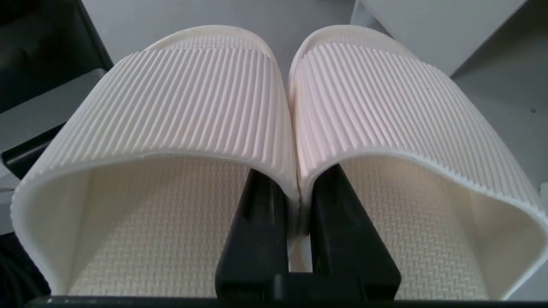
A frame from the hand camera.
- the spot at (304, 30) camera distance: 82.9 centimetres.
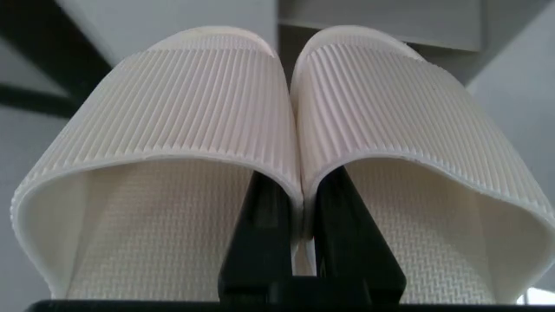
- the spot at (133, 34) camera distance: 32.1 centimetres.
